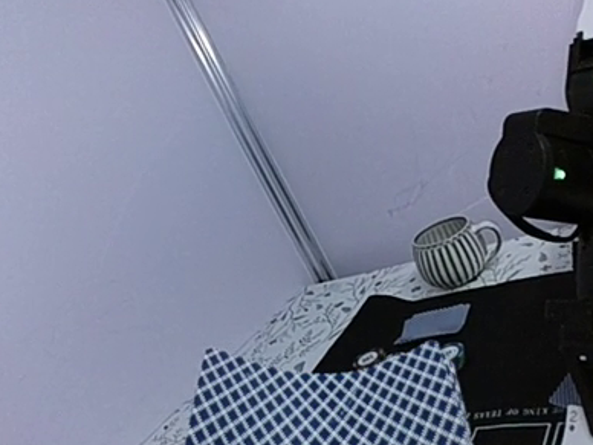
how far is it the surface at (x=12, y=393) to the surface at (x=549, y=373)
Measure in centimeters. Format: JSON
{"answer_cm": 64.5}
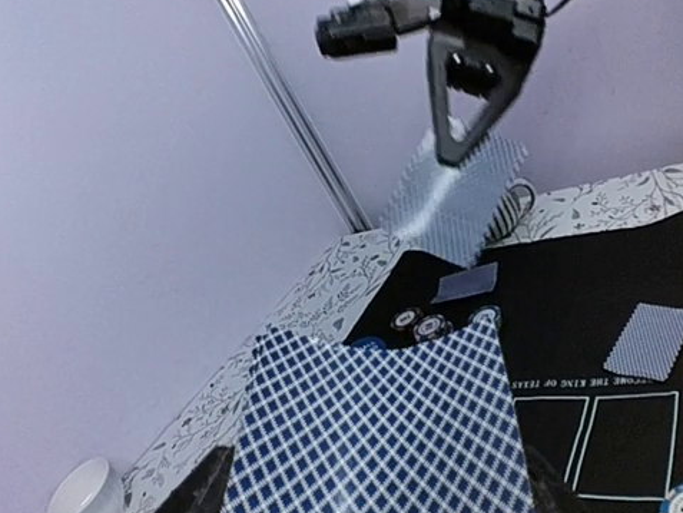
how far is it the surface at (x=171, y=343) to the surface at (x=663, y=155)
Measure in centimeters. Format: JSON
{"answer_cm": 81.0}
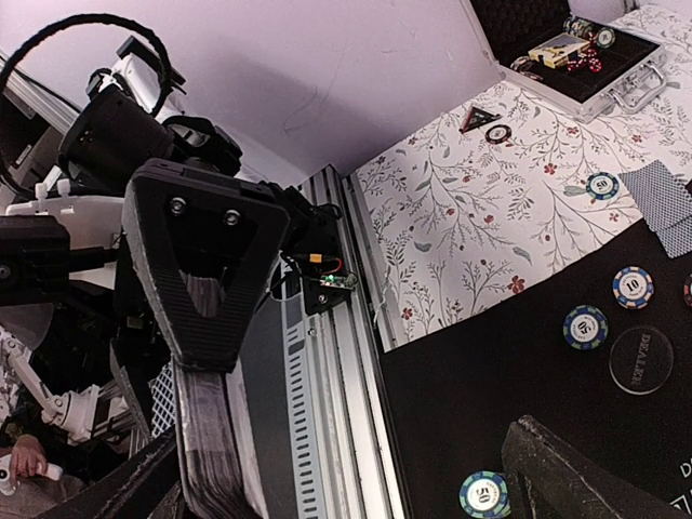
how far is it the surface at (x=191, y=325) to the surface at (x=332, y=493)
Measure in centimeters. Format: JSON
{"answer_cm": 34.0}
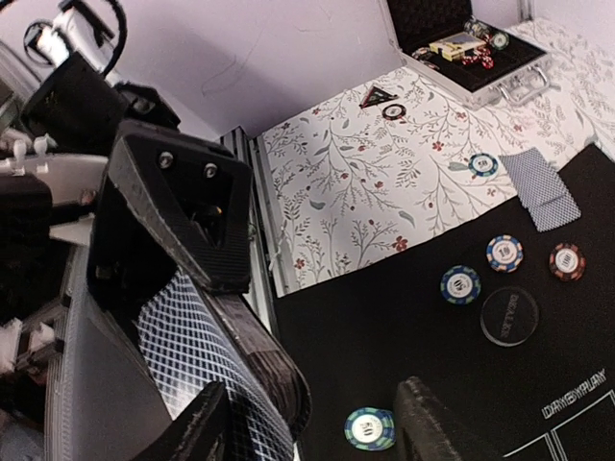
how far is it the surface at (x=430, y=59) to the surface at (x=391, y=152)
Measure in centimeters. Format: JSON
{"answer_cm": 23.0}
